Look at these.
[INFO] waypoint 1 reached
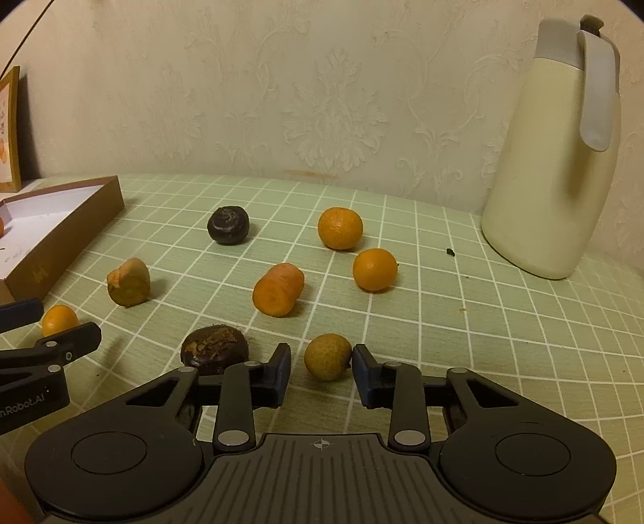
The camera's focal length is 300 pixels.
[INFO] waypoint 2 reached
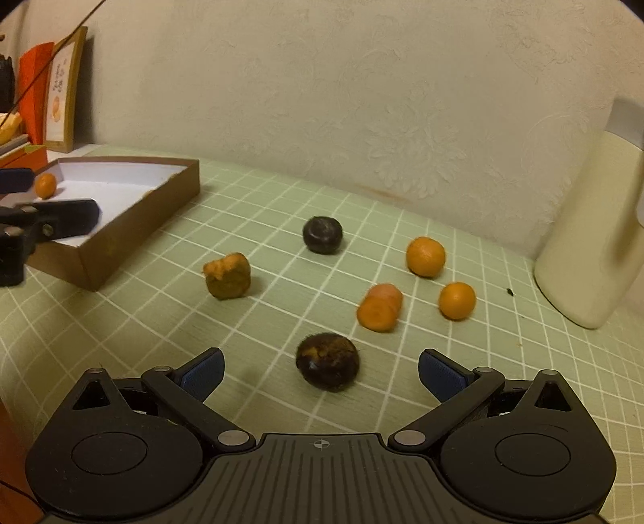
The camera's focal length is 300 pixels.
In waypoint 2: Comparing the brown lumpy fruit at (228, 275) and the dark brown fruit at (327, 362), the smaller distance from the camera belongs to the dark brown fruit.
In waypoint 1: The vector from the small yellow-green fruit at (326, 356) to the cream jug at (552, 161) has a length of 0.255m.
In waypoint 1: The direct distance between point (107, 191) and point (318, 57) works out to 0.311m.
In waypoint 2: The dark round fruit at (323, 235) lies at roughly 0.284m from the camera.
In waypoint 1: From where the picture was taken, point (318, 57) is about 0.305m away.
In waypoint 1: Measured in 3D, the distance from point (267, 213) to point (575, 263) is 0.352m.
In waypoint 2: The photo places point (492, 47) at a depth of 0.250m.
